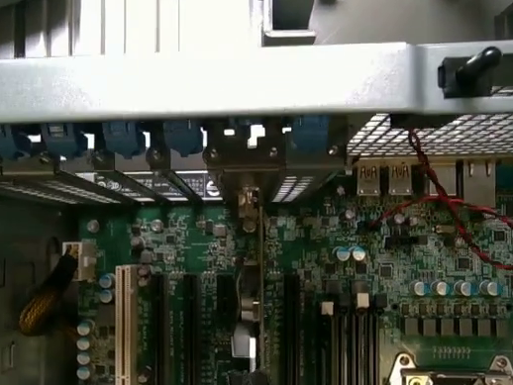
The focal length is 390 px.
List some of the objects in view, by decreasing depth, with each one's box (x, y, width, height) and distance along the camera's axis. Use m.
1. blue plastic clip: [42, 123, 46, 36], 0.129 m
2. blue plastic clip: [102, 122, 45, 37], 0.127 m
3. blue plastic clip: [163, 121, 40, 36], 0.125 m
4. blue plastic clip: [291, 116, 38, 36], 0.121 m
5. black plastic latch: [438, 47, 65, 52], 0.090 m

